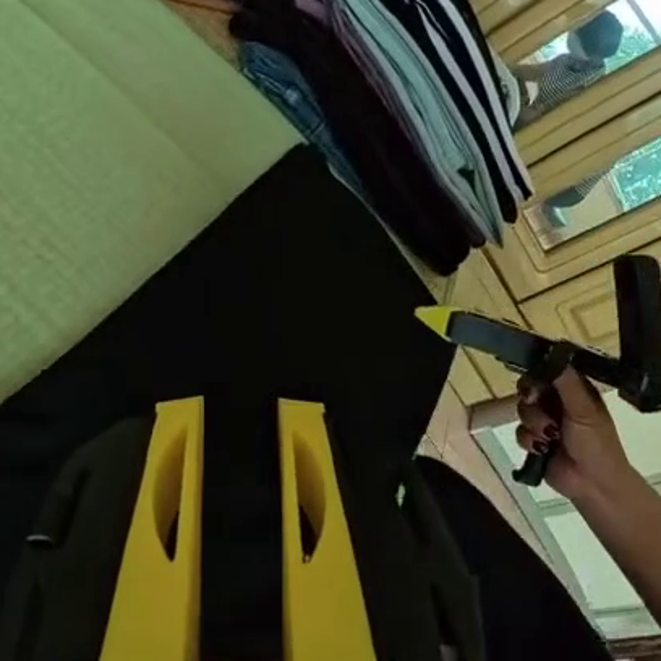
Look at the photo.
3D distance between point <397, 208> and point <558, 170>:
117.4 centimetres.
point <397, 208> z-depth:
67.3 centimetres.
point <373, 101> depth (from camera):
60.0 centimetres.
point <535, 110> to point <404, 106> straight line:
116.5 centimetres.
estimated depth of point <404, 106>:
59.0 centimetres.
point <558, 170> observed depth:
151.6 centimetres.
